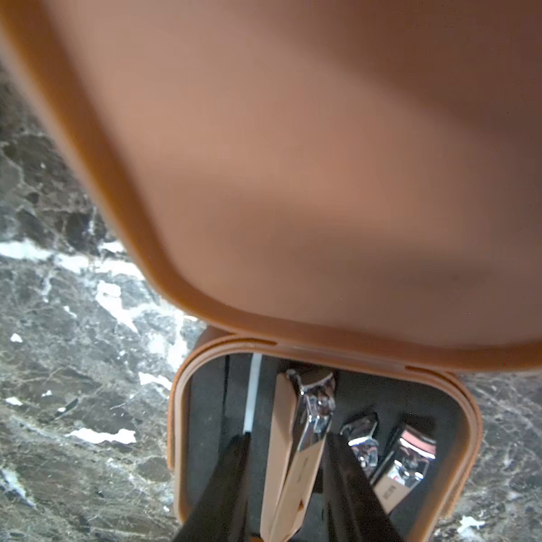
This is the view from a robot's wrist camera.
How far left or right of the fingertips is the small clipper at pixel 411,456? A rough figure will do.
4 centimeters to the right
